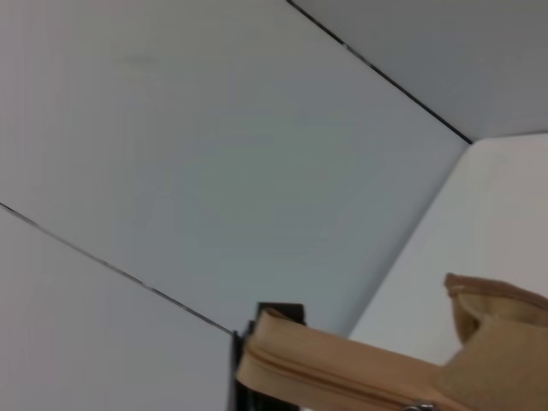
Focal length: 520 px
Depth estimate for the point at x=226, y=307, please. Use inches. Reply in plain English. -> The point at x=226, y=307 appears at a camera distance of 27.0in.
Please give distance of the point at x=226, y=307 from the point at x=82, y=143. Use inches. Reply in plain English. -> The real-world distance between the point at x=226, y=307 and the point at x=82, y=143 is approximately 10.8in.
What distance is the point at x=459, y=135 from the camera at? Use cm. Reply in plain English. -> Relative to the camera, the point at x=459, y=135 sits at a depth of 72.4cm.
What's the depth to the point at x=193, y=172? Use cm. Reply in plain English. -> From the viewpoint of this photo, the point at x=193, y=172 is 65.6cm away.
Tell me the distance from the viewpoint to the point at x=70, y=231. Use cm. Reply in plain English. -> In this image, the depth of the point at x=70, y=231 is roughly 63.2cm.
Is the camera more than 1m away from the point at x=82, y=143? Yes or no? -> no
